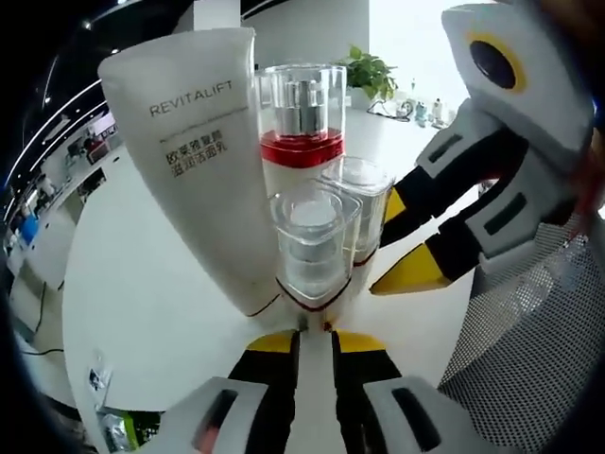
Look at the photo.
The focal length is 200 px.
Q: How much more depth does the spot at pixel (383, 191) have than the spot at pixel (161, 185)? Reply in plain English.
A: About 0.028 metres further away.
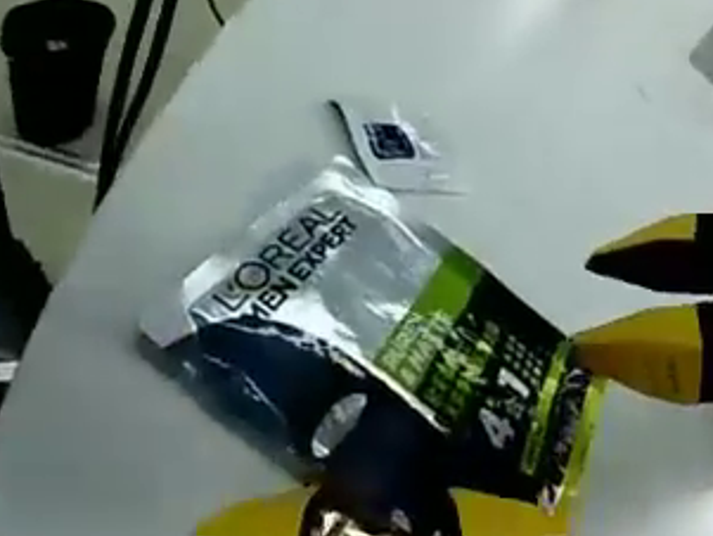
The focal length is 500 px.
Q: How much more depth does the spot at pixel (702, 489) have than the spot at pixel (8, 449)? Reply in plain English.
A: About 0.087 metres further away.
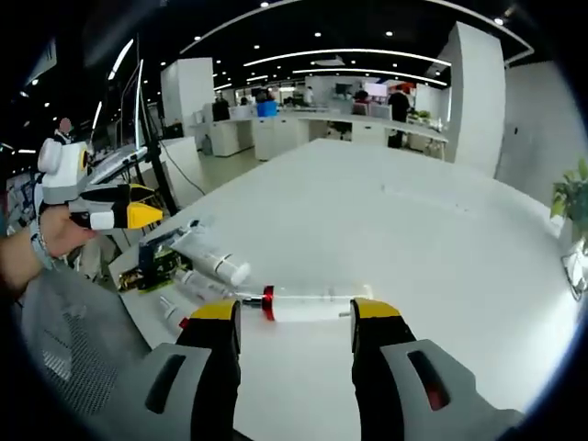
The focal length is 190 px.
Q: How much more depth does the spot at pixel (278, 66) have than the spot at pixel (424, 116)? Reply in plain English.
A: About 1.075 metres further away.
